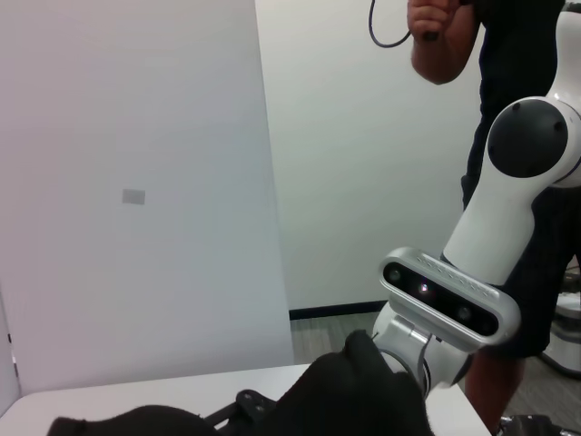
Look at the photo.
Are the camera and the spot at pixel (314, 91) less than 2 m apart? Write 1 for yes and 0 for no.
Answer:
0
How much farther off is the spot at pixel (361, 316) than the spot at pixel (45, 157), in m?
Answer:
2.08
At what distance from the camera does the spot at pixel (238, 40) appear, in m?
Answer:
0.75
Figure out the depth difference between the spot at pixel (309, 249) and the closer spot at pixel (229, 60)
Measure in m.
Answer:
1.84
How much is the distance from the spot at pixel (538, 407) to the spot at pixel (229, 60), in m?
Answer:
1.74
